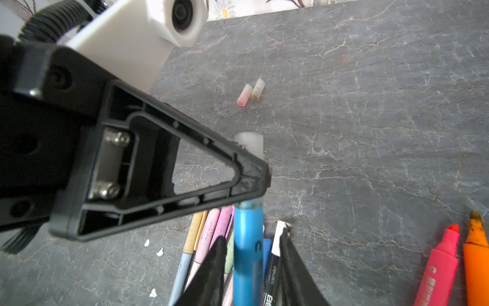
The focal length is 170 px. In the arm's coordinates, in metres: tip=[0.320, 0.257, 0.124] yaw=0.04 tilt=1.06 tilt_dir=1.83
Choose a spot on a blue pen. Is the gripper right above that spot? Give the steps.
Blue pen: at (247, 264)
Where the gripper would land: (248, 245)
Gap right in the image ≈ 0.001 m
Gap up in the image ≈ -0.008 m
Image right, in the arm's axes = (cos(yaw), sin(yaw)) = (cos(0.04), sin(0.04)) = (0.999, 0.040)
Image up, in the arm's axes = (-sin(yaw), cos(yaw)) = (-0.040, 0.999)
Move = gap right × image right + gap up × image up = 0.001 × (0.999, 0.040) + (-0.008) × (-0.040, 0.999) = (0.001, -0.008) m
New position = tip + move = (0.320, 0.257) + (0.001, -0.008) = (0.321, 0.249) m
Length of the move = √(0.001² + (-0.008)²) = 0.008 m
Lined up (within 0.02 m)? 0.008 < 0.02, so yes
